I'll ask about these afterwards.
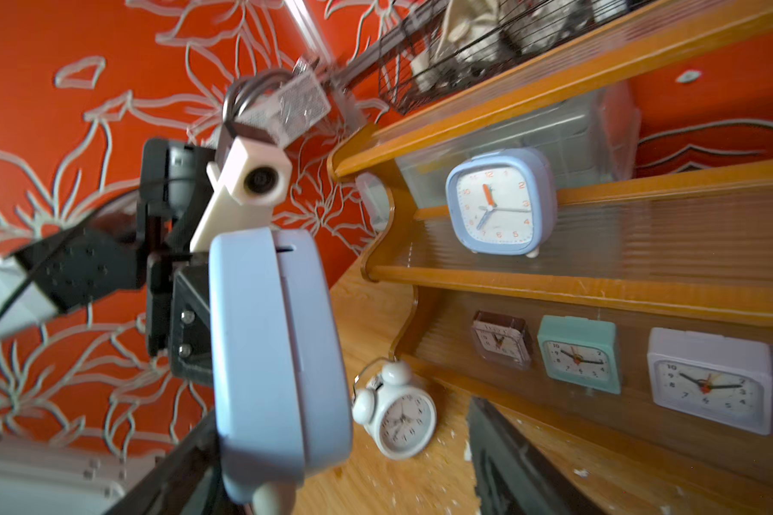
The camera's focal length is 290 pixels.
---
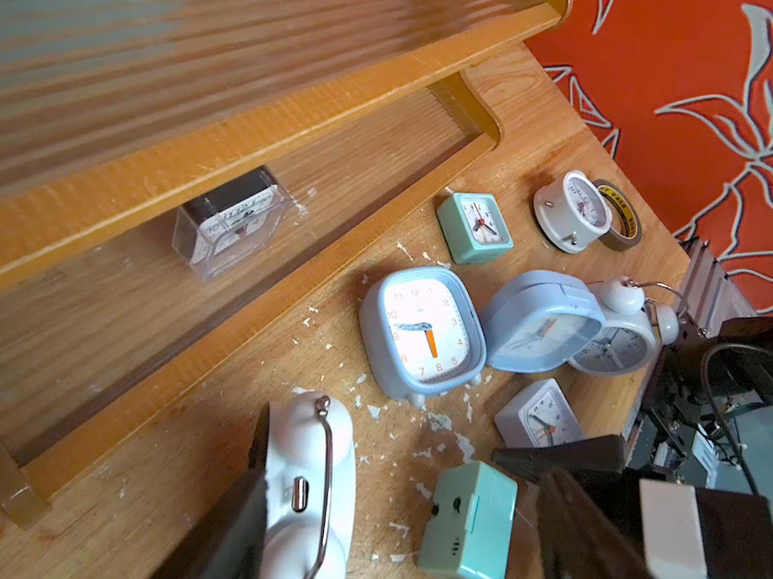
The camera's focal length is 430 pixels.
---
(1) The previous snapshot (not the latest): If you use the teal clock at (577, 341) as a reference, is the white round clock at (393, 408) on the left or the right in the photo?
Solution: Left
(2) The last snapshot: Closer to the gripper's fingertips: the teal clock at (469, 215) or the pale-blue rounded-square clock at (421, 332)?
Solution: The pale-blue rounded-square clock
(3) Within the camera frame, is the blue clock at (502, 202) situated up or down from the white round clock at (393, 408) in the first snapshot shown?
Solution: Up
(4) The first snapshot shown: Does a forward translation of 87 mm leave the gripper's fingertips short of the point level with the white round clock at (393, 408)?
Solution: Yes
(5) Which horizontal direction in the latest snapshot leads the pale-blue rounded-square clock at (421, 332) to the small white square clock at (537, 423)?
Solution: Right
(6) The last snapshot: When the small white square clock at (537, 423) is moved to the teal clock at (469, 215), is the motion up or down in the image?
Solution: Up
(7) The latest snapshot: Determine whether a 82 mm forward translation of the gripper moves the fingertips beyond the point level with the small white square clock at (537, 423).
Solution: No
